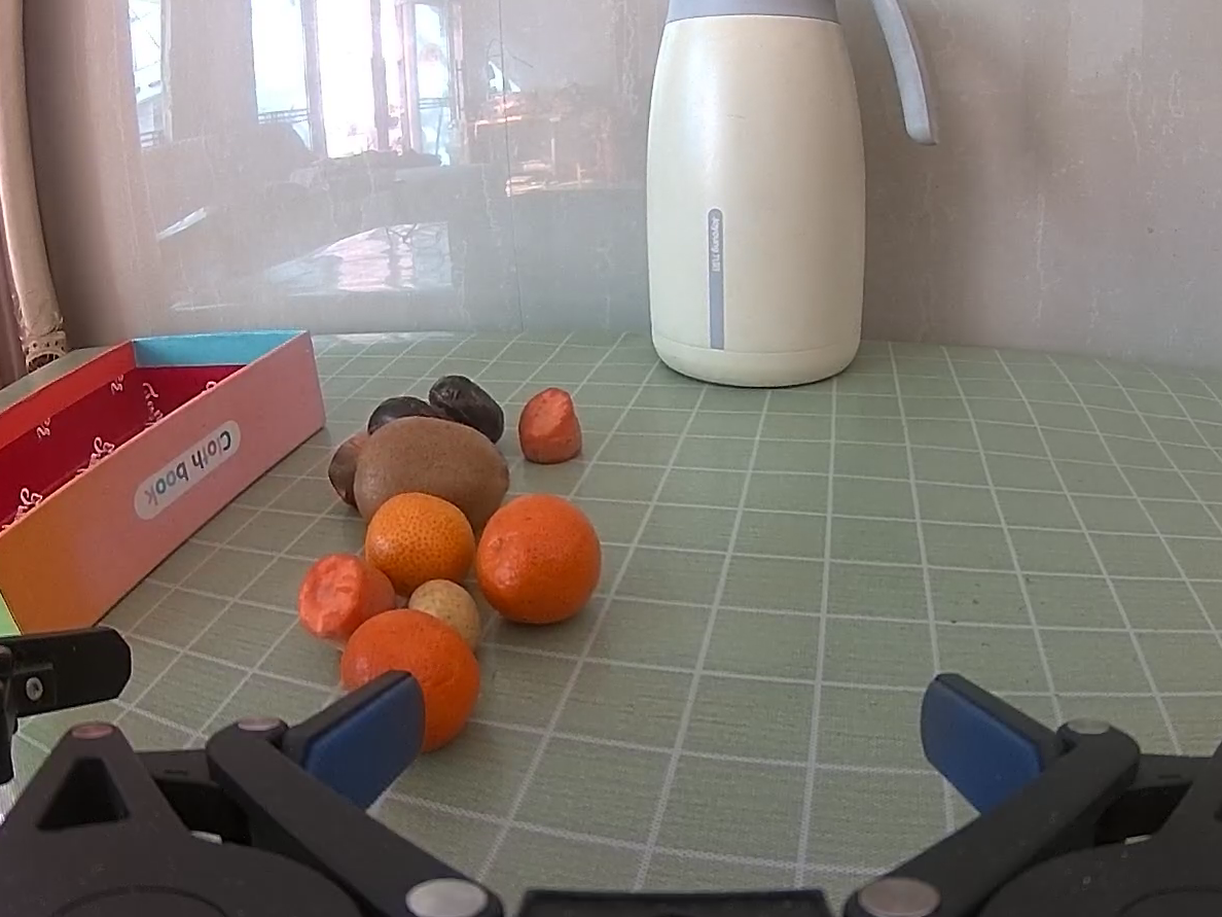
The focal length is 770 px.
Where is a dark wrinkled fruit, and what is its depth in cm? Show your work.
Pixel: (456, 397)
Opposite edges: (434, 385), (503, 423)
Size in pixels = sqrt((503 - 434)**2 + (423 - 385)**2) = 79 px
Physical size ~ 3.8 cm
Distance = focal length * physical size / size in pixels = 770 * 3.8 / 79 = 37.0 cm
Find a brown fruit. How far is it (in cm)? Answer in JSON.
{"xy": [438, 457], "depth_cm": 27.6}
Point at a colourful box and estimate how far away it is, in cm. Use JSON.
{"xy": [62, 499], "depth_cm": 22.0}
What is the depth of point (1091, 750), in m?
0.079
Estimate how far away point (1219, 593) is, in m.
0.239
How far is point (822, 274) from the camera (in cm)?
39.6
